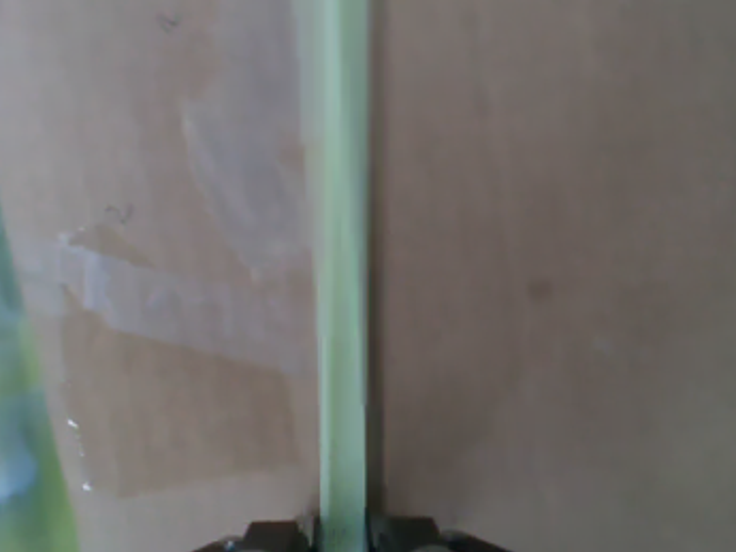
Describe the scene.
A long, pale green strip runs from top to bottom in front of a plain brown surface that looks like cardboard. Pieces of clear tape are stuck to the surface on the left, and a blurry green and bluish area shows at the left edge. Dark gripper fingers are at the bottom, on either side of the strip.

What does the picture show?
It shows a pale green strip between dark gripper fingers, in front of a brown, cardboard-like surface with clear tape on it.

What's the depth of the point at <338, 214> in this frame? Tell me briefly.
About 9.8 inches from the camera.

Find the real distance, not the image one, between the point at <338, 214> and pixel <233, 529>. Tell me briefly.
~3.6 inches

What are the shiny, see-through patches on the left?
They look like pieces of clear tape.

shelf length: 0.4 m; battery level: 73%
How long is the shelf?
0.4 m

